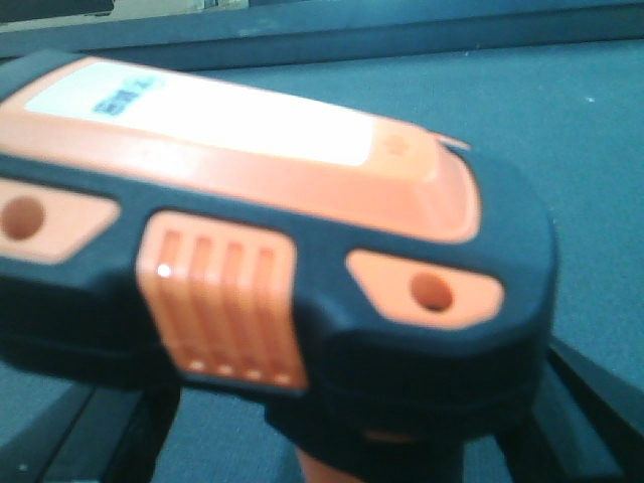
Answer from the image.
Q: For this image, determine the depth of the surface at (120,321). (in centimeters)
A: 5.8 cm.
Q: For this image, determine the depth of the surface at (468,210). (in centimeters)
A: 6.5 cm.
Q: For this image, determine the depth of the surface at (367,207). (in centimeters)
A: 6.3 cm.
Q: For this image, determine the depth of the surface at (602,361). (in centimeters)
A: 23.9 cm.
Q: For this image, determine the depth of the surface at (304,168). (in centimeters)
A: 6.8 cm.
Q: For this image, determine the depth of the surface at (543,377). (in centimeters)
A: 8.1 cm.
